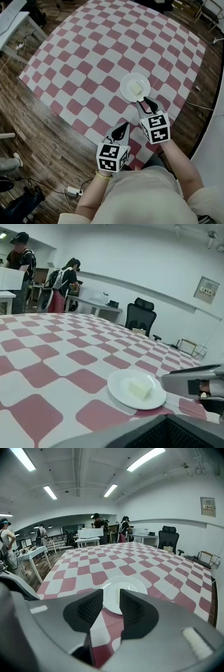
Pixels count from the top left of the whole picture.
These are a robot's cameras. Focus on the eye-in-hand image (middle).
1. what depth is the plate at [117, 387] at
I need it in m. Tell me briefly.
Maybe 0.3 meters.
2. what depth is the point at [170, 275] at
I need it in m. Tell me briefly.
Maybe 2.5 meters.
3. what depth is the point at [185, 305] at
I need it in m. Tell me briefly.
Maybe 2.4 meters.
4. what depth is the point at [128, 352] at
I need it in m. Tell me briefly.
Maybe 0.5 meters.
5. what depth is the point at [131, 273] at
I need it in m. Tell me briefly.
Maybe 3.0 meters.
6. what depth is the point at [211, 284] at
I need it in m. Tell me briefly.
Maybe 2.0 meters.
